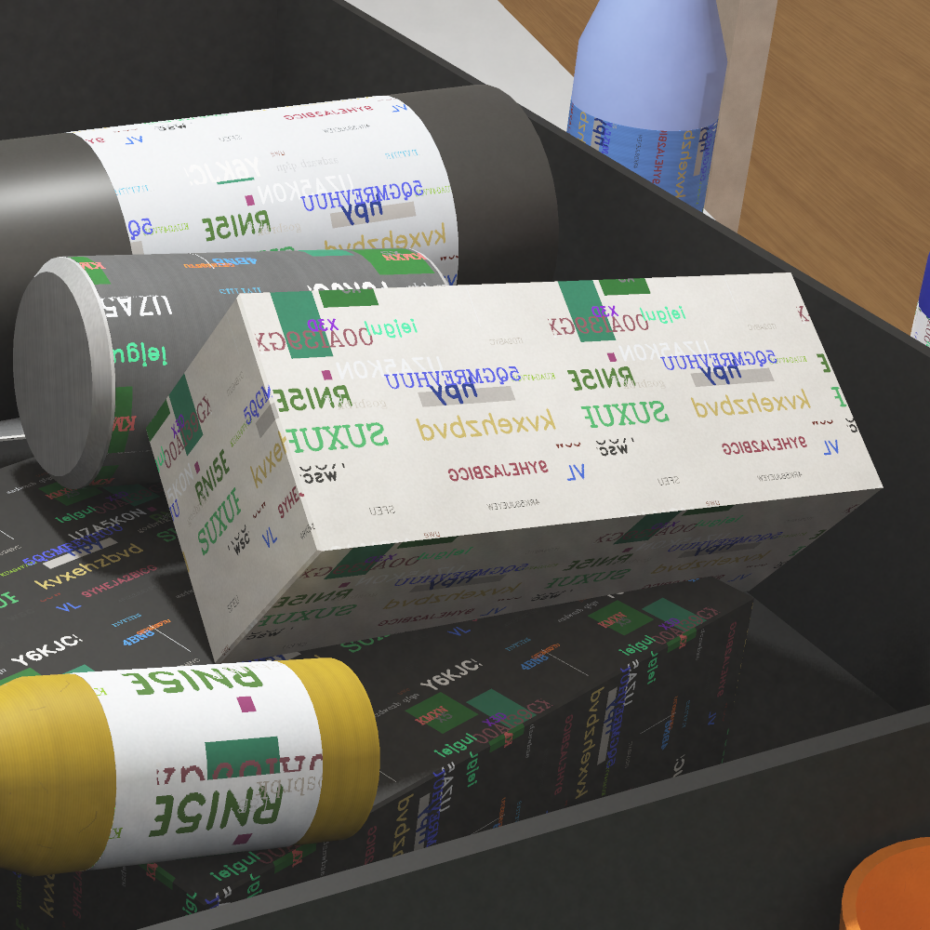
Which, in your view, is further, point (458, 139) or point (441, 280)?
point (458, 139)

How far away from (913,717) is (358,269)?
0.785 ft

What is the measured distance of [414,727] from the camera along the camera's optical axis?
0.548 m

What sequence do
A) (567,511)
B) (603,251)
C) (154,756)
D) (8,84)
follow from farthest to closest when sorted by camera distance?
1. (8,84)
2. (603,251)
3. (567,511)
4. (154,756)

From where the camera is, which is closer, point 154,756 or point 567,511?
point 154,756

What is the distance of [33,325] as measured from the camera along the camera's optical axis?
2.021 ft

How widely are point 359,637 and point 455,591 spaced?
31 millimetres

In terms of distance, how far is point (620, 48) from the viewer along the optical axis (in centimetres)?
83.5

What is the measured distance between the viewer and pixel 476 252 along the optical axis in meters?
0.724

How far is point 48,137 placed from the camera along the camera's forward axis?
2.238 feet

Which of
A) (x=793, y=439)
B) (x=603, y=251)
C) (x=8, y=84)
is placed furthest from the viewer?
(x=8, y=84)

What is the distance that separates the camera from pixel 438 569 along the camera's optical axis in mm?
550

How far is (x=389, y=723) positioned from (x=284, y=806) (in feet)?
0.266

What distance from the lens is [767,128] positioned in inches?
170.71

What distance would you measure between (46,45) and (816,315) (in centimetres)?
40.5

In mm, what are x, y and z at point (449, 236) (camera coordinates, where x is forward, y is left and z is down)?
(717, 5, -76)

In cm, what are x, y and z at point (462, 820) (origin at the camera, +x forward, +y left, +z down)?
(54.9, 0.1, 9.1)

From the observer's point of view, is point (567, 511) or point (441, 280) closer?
point (567, 511)

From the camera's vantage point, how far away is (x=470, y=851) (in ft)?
1.359

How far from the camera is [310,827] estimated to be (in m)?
0.479

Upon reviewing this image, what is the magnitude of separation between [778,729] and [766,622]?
2.58 inches

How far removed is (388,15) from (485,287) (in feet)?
2.732

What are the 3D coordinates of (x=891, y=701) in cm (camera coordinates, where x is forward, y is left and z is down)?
(69.6, -13.8, 7.7)
